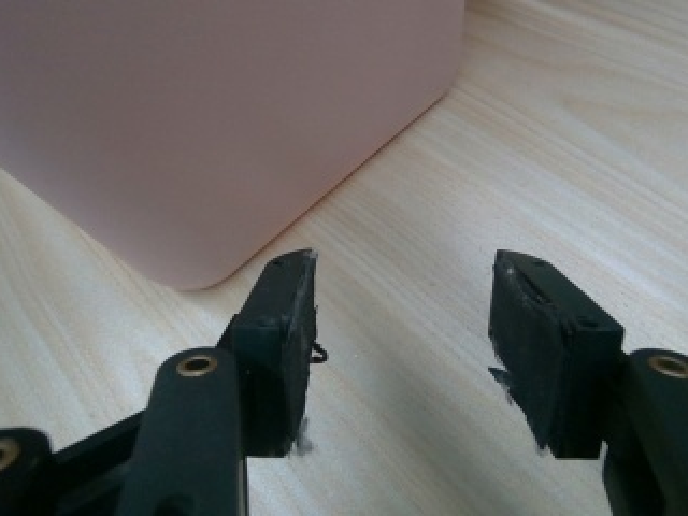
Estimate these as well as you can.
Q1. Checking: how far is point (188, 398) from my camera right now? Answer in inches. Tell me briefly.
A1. Point (188, 398) sits about 2.5in away.

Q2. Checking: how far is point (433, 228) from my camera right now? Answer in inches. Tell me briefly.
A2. Point (433, 228) sits about 6.3in away.

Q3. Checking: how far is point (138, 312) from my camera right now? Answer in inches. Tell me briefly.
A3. Point (138, 312) sits about 6.4in away.

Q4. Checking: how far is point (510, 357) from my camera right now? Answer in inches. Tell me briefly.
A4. Point (510, 357) sits about 3.6in away.

